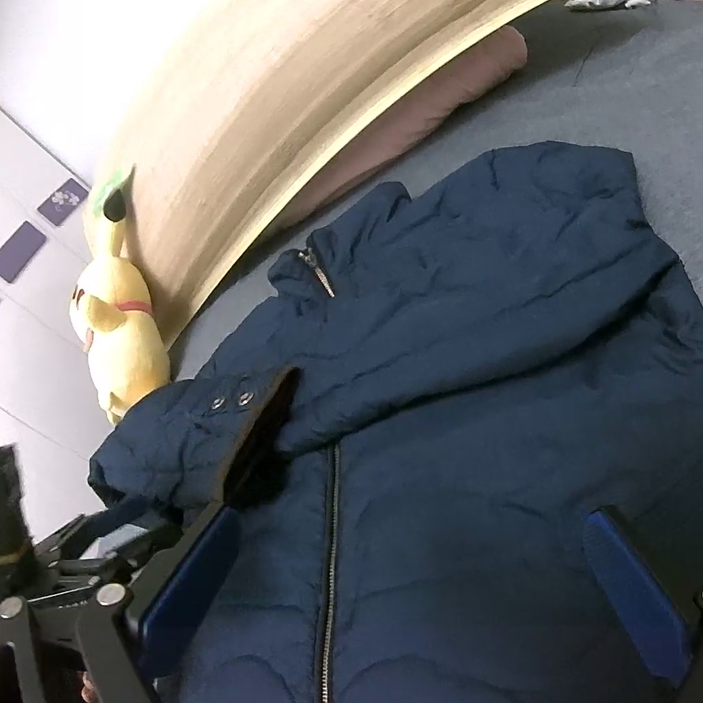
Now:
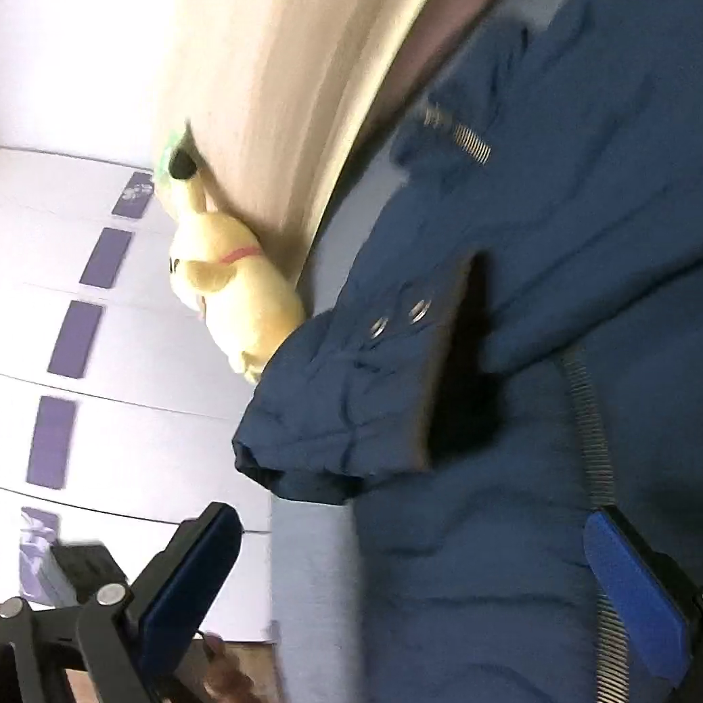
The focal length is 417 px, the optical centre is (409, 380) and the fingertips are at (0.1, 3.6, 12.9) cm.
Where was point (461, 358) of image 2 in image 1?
[267, 437]
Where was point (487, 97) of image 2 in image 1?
[347, 251]
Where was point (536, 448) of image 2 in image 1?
[299, 507]
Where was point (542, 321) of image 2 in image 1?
[317, 424]
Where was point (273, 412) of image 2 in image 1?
[128, 445]
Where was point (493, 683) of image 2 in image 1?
[251, 670]
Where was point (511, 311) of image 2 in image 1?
[303, 412]
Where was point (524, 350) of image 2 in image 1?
[303, 441]
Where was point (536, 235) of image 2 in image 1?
[335, 364]
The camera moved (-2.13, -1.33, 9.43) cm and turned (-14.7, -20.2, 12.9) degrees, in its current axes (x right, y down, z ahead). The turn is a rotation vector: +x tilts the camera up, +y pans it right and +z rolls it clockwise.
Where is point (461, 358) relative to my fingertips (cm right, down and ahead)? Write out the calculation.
In image 1: (267, 437)
Lens distortion: too large to triangulate
Estimated depth ≈ 20.5 cm
Right of the camera = (x - centre x) × depth / focal length = (461 - 409) × 20.5 / 417 = 2.6 cm
Down from the camera = (y - centre y) × depth / focal length = (358 - 380) × 20.5 / 417 = -1.1 cm
Offset = (right, down, depth) - fingertips = (2.6, -1.1, 20.5) - (0.1, 3.6, 12.9) = (2.5, -4.7, 7.6) cm
If I closed now, would that point be between the fingertips? no
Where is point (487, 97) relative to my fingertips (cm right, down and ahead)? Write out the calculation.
In image 1: (347, 251)
Lens distortion: too large to triangulate
Estimated depth ≈ 22.9 cm
Right of the camera ≈ 5.3 cm
Down from the camera ≈ -19.1 cm
Offset = (right, down, depth) - fingertips = (5.3, -19.1, 22.9) - (0.1, 3.6, 12.9) = (5.2, -22.7, 10.0) cm
If I closed now, would that point be between the fingertips? no
